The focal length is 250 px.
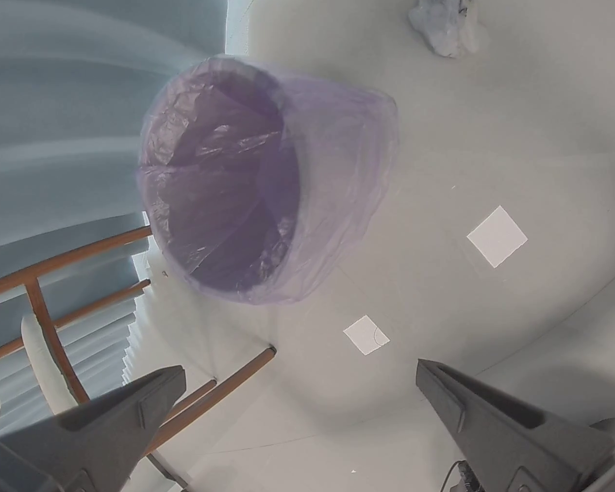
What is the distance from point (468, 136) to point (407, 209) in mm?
141

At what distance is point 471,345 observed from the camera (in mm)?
368

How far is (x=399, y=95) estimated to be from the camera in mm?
329

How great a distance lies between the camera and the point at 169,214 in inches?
10.58

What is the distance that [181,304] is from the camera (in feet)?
2.428

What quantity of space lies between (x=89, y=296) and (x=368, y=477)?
1.010 m

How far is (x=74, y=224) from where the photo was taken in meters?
0.401

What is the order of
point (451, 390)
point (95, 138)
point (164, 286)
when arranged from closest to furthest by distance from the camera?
point (451, 390)
point (95, 138)
point (164, 286)

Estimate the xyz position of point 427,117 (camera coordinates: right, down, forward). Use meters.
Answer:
(0.174, -0.186, 0.321)

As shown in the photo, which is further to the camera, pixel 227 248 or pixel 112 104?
pixel 112 104

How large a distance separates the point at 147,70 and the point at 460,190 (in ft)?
1.991

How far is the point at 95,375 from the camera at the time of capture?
967 mm

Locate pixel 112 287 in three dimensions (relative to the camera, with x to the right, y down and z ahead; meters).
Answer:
(-0.643, 0.137, 0.690)

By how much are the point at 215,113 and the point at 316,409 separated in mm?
675

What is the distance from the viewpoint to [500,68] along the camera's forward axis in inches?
9.85

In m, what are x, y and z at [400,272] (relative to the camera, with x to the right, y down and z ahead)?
(0.155, 0.043, 0.401)

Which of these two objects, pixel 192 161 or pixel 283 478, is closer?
pixel 192 161

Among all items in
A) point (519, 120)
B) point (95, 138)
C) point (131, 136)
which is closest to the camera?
point (519, 120)

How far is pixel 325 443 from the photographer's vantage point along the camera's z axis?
1.993ft

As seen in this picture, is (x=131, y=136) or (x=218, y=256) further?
(x=131, y=136)

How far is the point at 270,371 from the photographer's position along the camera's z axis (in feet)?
2.043

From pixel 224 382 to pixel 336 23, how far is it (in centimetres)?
70.4

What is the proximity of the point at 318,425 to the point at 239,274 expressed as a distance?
0.587 m
